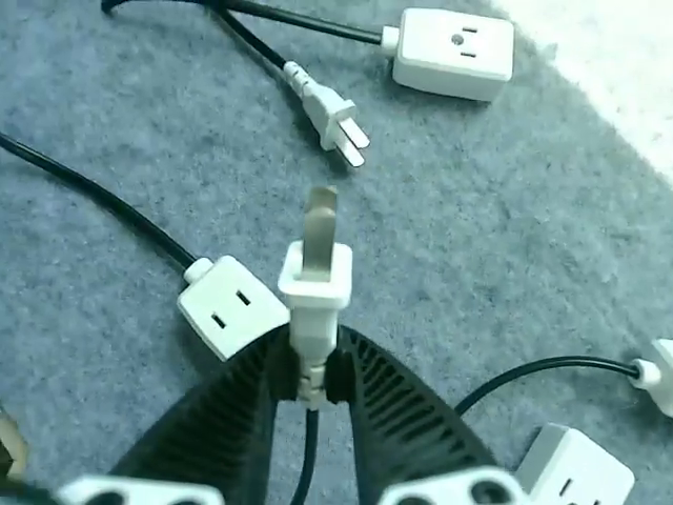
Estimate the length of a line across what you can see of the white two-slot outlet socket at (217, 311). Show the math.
Physical span: about 2.9 cm
Opposite edges: (196, 332), (255, 277)
Span in the image = sqrt((255 - 196)^2 + (332 - 277)^2) = 81 px
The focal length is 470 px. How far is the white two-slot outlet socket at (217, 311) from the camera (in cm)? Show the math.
Depth = focal length * physical span / span in the image = 470 * 2.9 / 81 = 16.8 cm
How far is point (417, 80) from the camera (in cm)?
21.0
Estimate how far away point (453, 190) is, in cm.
21.0
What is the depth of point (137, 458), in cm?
8.0
